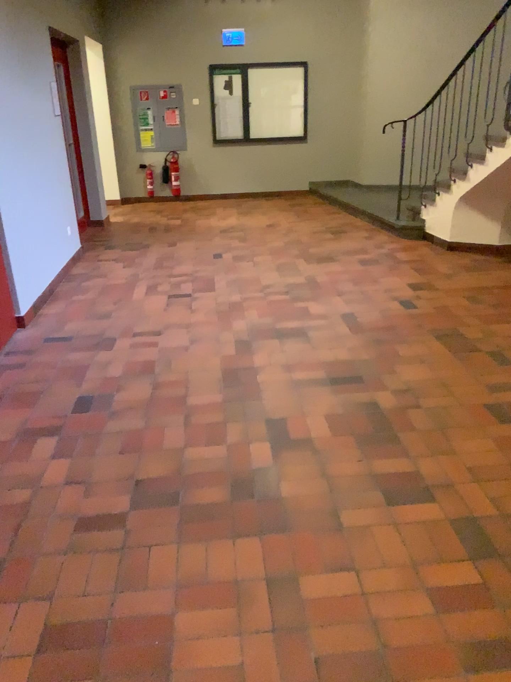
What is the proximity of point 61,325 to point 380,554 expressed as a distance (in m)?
2.97

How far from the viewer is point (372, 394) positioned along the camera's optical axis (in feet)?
10.0

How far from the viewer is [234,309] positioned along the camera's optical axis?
4.37 meters

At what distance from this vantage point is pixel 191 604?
5.94 ft

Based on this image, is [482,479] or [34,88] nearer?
[482,479]

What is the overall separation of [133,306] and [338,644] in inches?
129

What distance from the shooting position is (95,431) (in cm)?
280

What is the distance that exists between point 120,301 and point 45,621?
10.1ft

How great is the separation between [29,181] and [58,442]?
8.19 feet

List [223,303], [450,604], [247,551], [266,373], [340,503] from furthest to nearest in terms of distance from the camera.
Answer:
1. [223,303]
2. [266,373]
3. [340,503]
4. [247,551]
5. [450,604]

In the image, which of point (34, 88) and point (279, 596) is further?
point (34, 88)

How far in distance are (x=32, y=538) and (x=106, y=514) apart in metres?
0.28

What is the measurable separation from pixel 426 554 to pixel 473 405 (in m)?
1.15

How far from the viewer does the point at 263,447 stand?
263cm

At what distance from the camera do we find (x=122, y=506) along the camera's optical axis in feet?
7.45

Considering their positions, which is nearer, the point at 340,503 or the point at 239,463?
the point at 340,503

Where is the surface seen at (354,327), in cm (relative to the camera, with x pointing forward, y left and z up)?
(394, -69, 4)

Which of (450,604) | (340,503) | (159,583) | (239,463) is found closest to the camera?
(450,604)

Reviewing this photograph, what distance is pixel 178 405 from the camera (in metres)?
3.03

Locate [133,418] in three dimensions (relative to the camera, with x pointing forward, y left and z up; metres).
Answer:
(2.91, 0.62, -0.44)

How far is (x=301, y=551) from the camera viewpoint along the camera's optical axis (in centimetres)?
201

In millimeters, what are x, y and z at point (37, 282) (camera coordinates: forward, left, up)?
(4434, 1703, 401)

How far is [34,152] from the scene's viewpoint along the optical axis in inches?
180
